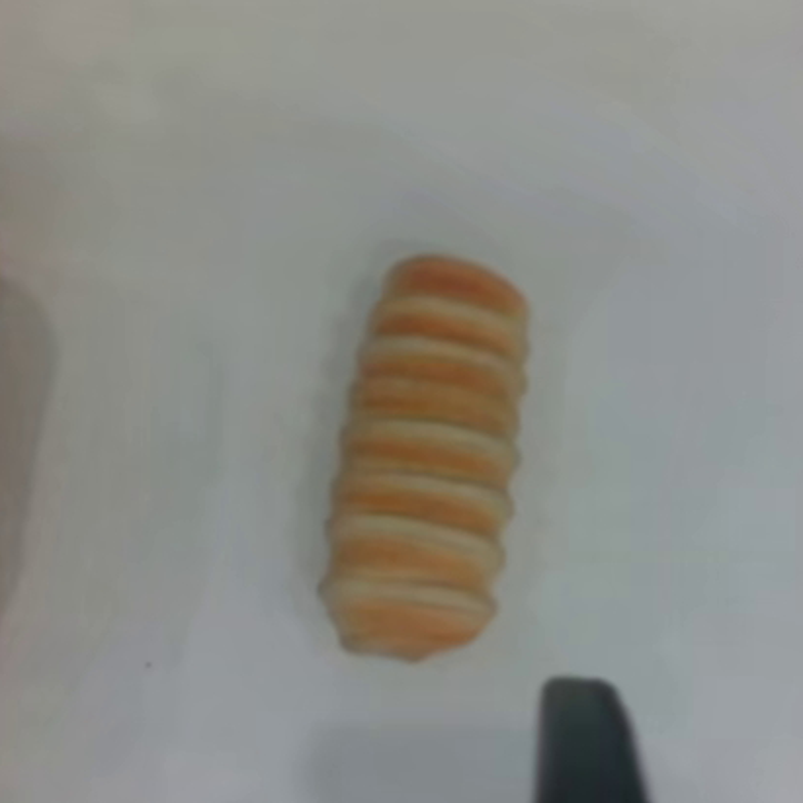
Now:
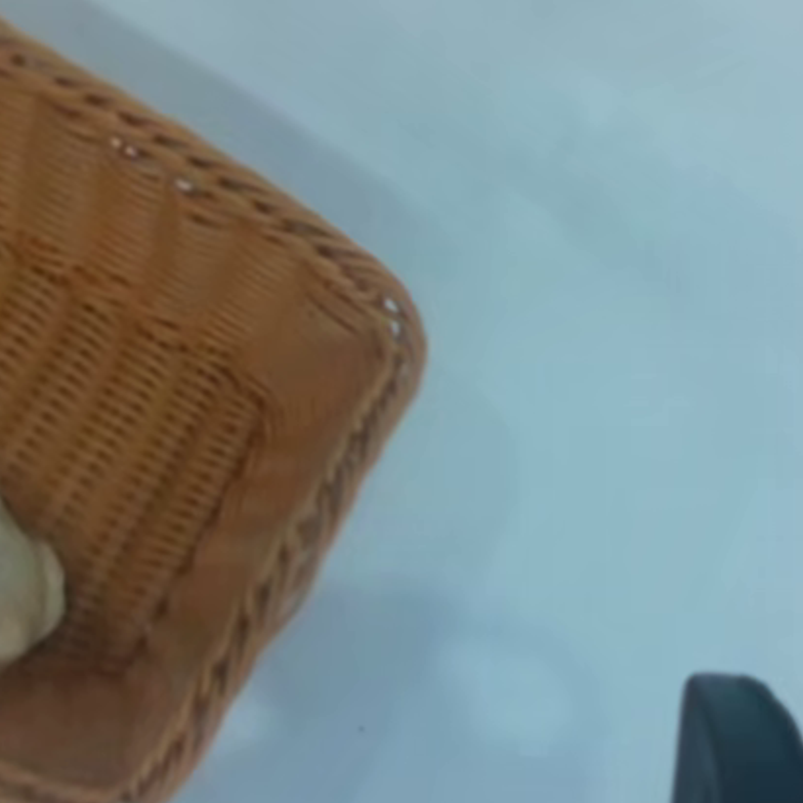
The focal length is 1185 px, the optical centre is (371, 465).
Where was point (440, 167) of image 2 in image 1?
[24, 90]
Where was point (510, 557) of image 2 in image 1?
[237, 440]
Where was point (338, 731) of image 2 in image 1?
[115, 678]
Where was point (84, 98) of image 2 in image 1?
out of view
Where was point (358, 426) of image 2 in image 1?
out of view
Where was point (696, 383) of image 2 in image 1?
[366, 206]
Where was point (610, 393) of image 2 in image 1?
[281, 246]
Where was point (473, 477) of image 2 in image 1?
[169, 376]
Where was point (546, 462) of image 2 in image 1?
[239, 335]
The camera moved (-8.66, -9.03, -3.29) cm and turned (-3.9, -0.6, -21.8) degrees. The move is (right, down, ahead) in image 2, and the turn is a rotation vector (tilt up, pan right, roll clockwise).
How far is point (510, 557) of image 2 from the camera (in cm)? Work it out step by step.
Same point in image 1: (237, 440)
Lens distortion: small
With the camera's turn undone = (237, 440) rotated by (3.9, 0.6, 21.8) degrees = (283, 315)
Shift in y = 315 - 557 = -242 px
Pixels from centre = 315 - 465 = -150 px
Depth = (focal length * move down - pixels from centre * move ahead) / shift = (1185 * (-9.03) - (-150) * (-3.29)) / (-242) = (-10700.55 - 493.5) / (-242) = -11194.05 / (-242) = 46.3 cm
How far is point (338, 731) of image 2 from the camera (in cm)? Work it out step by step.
Same point in image 1: (115, 678)
Lens distortion: small
With the camera's turn undone = (115, 678) rotated by (3.9, 0.6, 21.8) degrees = (84, 491)
Shift in x = 84 - 338 = -254 px
Pixels from centre = 84 - 371 = -287 px
Depth = (focal length * move right - pixels from centre * move ahead) / shift = (1185 * (-8.66) - (-287) * (-3.29)) / (-254) = (-10262.1 - 944.23) / (-254) = -11206.33 / (-254) = 44.1 cm
